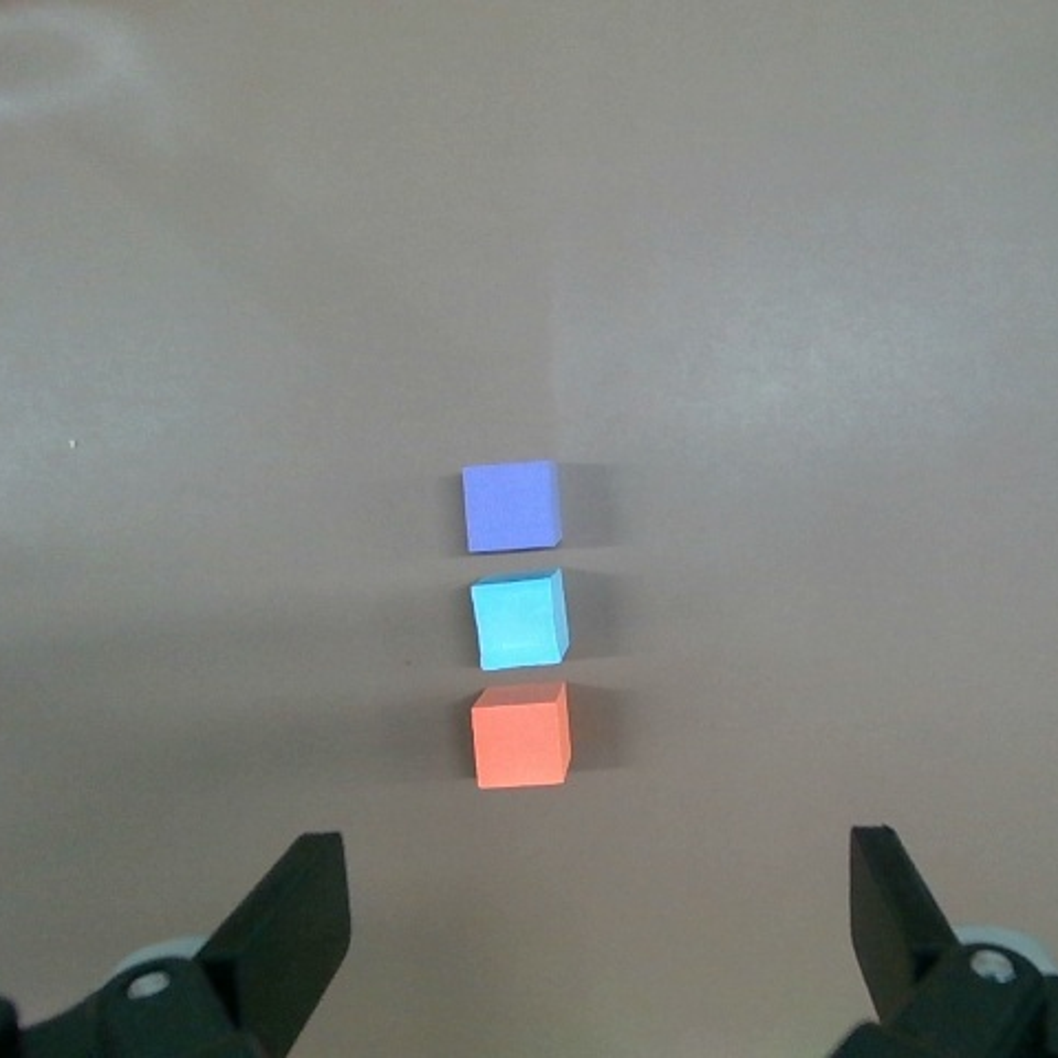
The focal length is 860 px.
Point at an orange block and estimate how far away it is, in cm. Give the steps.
Position in the image: (521, 721)
Edges: (475, 739), (570, 731)
Apparent size = √((570 - 475)² + (739 - 731)²) = 95 px
True size ≈ 6.8 cm
Distance from the camera = focal length × true size / apparent size = 860 × 6.8 / 95 = 61.6 cm
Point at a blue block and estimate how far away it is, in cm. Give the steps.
Position in the image: (521, 607)
Edges: (515, 573), (527, 665)
Apparent size = √((527 - 515)² + (665 - 573)²) = 93 px
True size ≈ 6.6 cm
Distance from the camera = focal length × true size / apparent size = 860 × 6.6 / 93 = 61.0 cm
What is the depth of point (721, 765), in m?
0.680
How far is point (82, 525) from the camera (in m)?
0.664
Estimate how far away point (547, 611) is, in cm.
60.1
